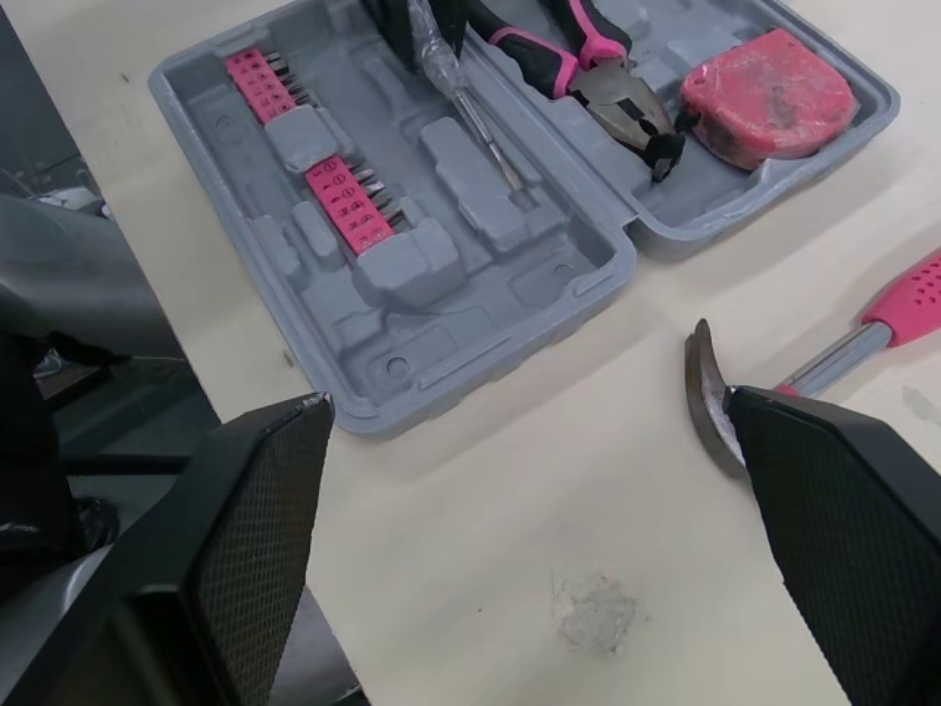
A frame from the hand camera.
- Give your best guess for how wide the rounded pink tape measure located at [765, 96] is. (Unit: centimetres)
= 6
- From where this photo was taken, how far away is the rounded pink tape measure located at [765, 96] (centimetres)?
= 22
